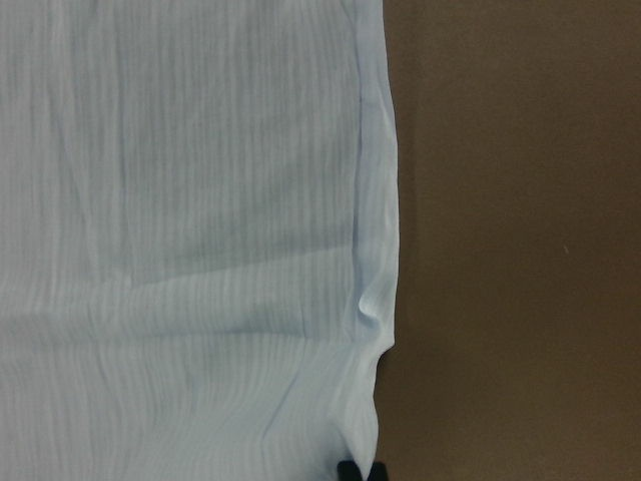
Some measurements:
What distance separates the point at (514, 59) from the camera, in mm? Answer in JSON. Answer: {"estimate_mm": 207}
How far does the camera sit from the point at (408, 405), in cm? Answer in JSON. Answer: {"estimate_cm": 21.3}
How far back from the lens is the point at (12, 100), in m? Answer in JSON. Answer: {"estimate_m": 0.234}
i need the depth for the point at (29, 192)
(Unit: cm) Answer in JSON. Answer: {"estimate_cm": 23.3}
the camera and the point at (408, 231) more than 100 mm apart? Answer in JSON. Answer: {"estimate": true}
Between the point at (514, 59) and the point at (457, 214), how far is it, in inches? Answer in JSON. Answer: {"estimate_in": 2.9}
